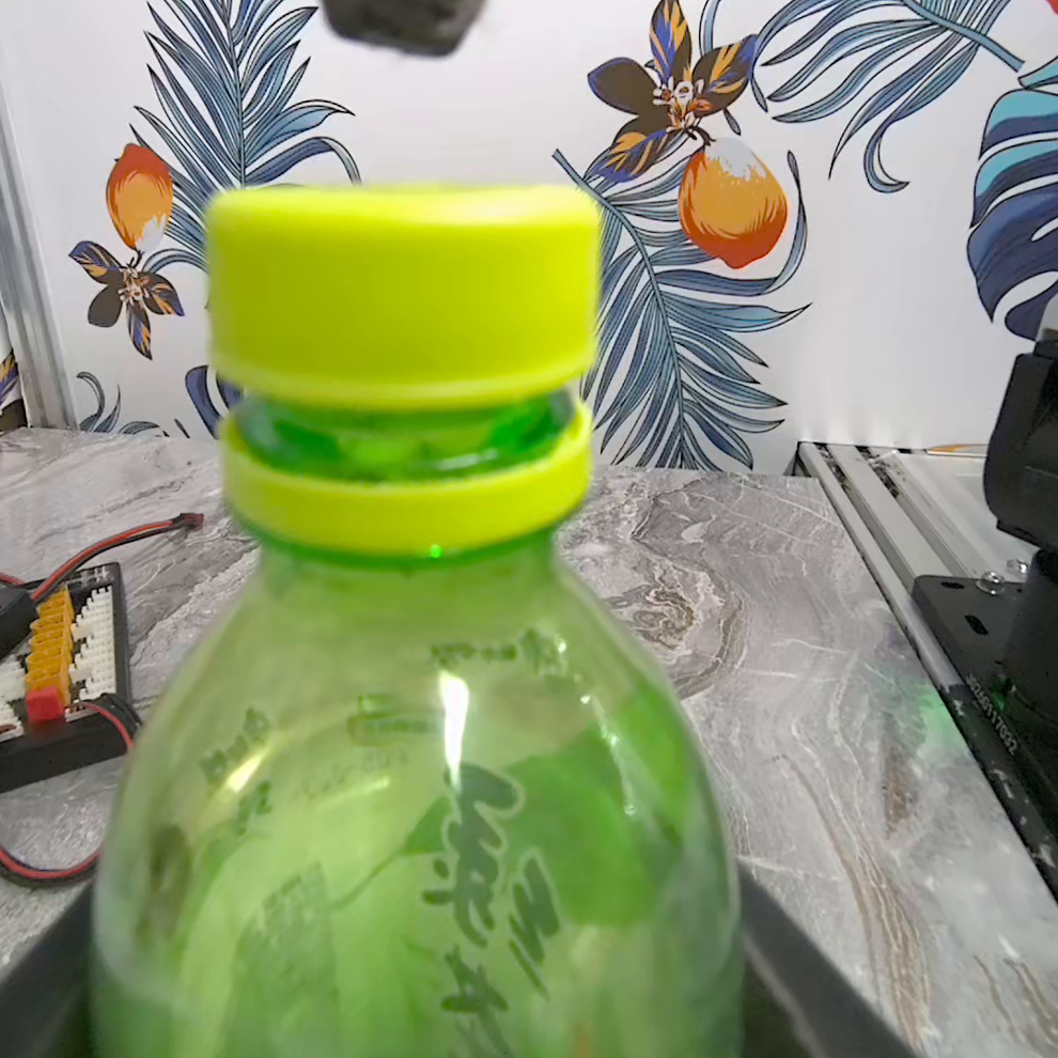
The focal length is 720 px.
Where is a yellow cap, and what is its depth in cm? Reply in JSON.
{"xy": [382, 295], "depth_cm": 5.8}
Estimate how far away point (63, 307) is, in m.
0.729
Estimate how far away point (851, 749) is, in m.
0.298
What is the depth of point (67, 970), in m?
0.076
